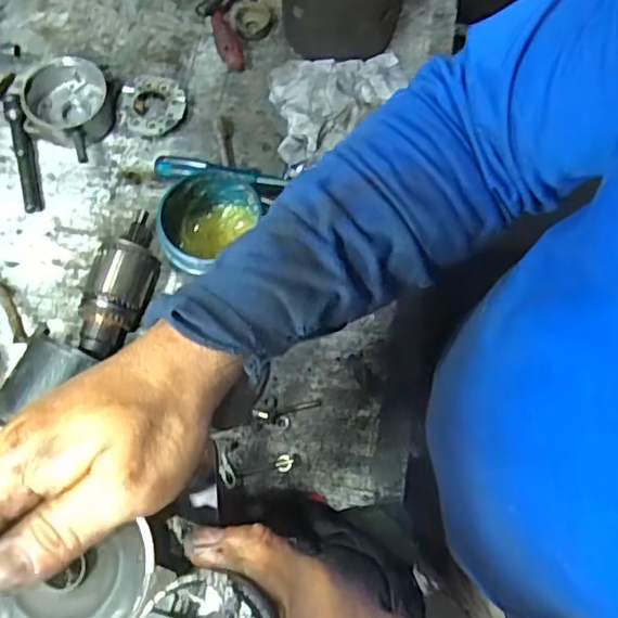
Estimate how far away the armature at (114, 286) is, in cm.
56.1
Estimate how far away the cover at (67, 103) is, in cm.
62.1
